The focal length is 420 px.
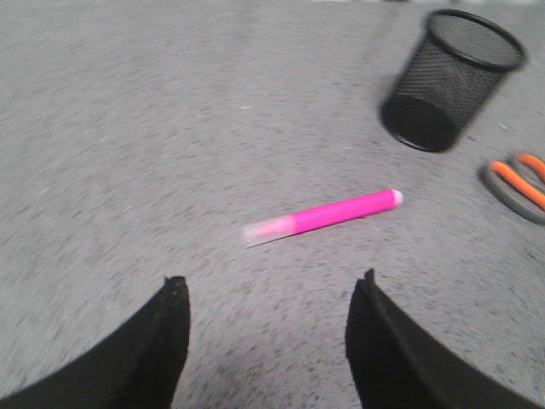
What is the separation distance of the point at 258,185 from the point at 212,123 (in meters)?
0.075

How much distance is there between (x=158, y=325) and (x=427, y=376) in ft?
0.166

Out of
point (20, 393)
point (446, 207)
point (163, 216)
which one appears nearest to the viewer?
point (20, 393)

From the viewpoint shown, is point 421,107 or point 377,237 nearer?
point 377,237

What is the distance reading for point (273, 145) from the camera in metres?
0.356

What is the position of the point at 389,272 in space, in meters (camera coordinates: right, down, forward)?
(0.082, 0.060, 0.296)

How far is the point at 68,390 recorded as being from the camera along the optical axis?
63 mm

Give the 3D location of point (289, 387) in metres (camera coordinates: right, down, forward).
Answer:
(0.009, 0.110, 0.233)

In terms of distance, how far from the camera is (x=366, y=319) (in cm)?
9.7

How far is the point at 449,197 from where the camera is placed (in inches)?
14.07

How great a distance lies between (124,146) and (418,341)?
0.932 feet

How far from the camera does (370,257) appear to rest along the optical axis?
0.988 feet

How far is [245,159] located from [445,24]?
0.210 m

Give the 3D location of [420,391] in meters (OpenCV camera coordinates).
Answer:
(0.023, 0.033, 0.068)

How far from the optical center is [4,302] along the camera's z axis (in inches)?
9.11

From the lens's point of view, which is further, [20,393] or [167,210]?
[167,210]

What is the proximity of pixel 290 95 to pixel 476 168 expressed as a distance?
185 mm

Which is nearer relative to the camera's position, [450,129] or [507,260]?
[507,260]

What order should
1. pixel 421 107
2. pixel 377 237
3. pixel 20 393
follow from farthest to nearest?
1. pixel 421 107
2. pixel 377 237
3. pixel 20 393

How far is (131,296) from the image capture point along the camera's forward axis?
247mm

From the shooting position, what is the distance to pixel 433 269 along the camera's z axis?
30.5 cm

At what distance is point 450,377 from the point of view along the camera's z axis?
7.0 cm

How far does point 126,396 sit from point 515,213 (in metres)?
0.375
